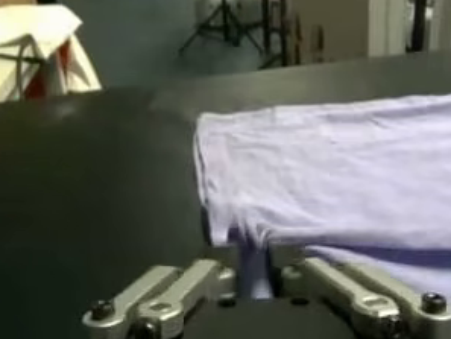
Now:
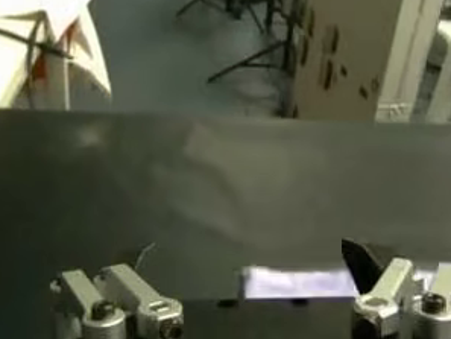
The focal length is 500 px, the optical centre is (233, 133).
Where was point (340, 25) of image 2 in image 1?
[323, 23]
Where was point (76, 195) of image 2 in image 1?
[54, 146]
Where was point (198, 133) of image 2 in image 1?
[161, 93]
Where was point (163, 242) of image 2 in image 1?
[126, 164]
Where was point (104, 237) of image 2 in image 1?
[76, 168]
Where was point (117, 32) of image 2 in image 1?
[125, 78]
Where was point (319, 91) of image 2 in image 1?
hidden
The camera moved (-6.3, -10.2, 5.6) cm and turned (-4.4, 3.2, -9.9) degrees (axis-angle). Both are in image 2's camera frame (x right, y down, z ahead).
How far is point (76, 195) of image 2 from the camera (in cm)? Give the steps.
Same point in image 1: (54, 146)
Lens distortion: small
With the camera's turn undone = (54, 146) rotated by (4.4, -3.2, 9.9) degrees = (25, 73)
Disparity in y = 73 - 195 = -122 px
Pixels from centre = 73 - 133 = -60 px
Depth = (focal length * move down - pixels from centre * move ahead) / disparity = (500 * (-10.2) - (-60) * 5.6) / (-122) = (-5100 - (-336)) / (-122) = -4764 / (-122) = 39.0 cm
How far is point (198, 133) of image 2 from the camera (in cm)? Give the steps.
Same point in image 1: (161, 93)
Lens distortion: small
With the camera's turn undone = (161, 93) rotated by (4.4, -3.2, 9.9) degrees = (143, 39)
Disparity in y = 39 - 133 = -94 px
Pixels from centre = 39 - 133 = -94 px
Depth = (focal length * move down - pixels from centre * move ahead) / disparity = (500 * (-10.2) - (-94) * 5.6) / (-94) = (-5100 - (-526.4)) / (-94) = -4573.6 / (-94) = 48.7 cm
